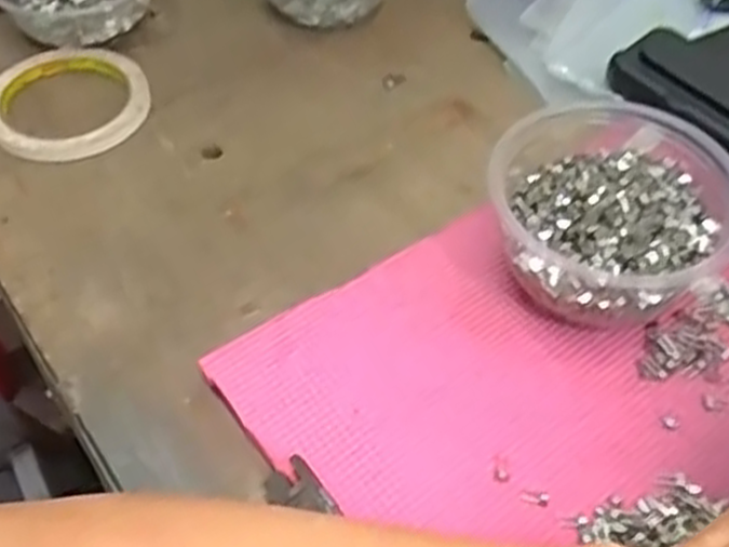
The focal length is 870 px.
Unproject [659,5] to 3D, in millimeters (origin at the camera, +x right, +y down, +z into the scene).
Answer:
(200, -181, 591)

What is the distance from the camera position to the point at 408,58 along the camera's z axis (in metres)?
0.570

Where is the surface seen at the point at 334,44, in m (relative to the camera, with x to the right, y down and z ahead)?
(-0.020, -0.153, 0.581)

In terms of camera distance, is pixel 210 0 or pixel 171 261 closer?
pixel 171 261

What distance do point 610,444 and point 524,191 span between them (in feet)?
0.429

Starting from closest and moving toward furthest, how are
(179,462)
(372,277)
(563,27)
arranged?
(179,462)
(372,277)
(563,27)

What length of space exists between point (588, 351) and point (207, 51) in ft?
1.063

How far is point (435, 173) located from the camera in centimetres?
50.5

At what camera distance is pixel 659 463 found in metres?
0.373

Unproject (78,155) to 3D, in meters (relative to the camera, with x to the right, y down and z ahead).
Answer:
(-0.166, -0.069, 0.501)

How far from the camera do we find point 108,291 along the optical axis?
0.445 m

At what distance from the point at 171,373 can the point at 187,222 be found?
99mm

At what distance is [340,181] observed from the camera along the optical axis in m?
0.501

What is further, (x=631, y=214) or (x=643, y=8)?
(x=643, y=8)

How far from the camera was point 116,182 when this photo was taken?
48.7 cm

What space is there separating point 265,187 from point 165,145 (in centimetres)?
6.8

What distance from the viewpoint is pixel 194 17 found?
607 millimetres

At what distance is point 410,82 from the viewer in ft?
1.826

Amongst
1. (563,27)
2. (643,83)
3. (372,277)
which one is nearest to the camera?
(372,277)

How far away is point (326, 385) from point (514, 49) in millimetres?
280

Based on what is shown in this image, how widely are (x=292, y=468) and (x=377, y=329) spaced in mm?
84

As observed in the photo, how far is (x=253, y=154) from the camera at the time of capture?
0.505 m

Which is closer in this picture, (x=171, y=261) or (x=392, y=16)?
(x=171, y=261)
